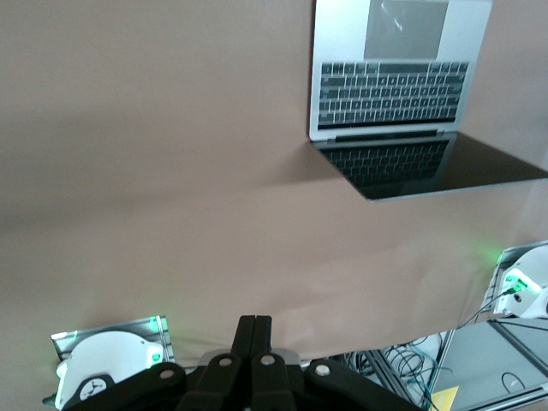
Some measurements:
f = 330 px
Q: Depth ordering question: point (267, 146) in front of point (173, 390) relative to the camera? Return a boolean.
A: False
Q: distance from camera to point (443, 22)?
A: Point (443, 22) is at a depth of 52.1 cm.
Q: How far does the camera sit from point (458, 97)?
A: The camera's distance to point (458, 97) comes out to 59.1 cm.
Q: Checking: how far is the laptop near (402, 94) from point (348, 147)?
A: Measured in 3D, the distance from the laptop near (402, 94) to point (348, 147) is 13.9 cm.
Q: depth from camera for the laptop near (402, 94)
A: As far as I can tell, the laptop near (402, 94) is 55.9 cm from the camera.
